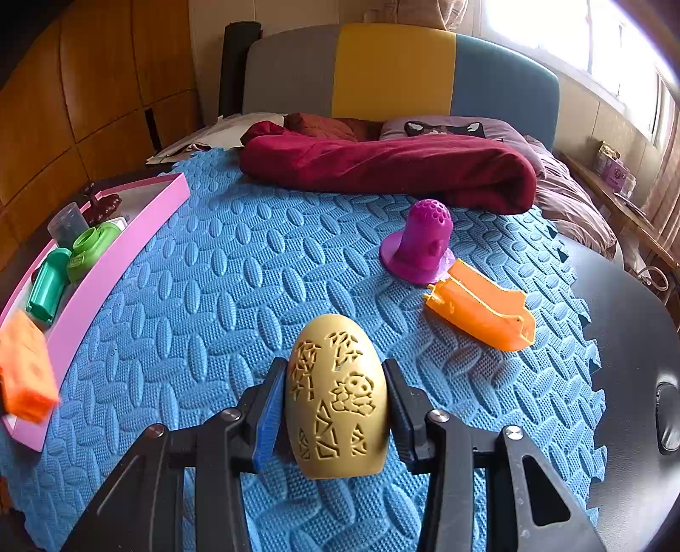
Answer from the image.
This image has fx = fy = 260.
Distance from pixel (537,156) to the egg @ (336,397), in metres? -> 0.553 metres
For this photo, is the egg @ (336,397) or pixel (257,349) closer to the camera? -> the egg @ (336,397)
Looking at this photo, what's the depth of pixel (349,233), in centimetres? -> 19.7 centimetres
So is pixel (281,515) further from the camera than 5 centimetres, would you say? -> yes
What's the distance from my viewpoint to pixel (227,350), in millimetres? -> 132 millimetres
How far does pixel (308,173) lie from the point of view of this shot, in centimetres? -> 23.0 centimetres
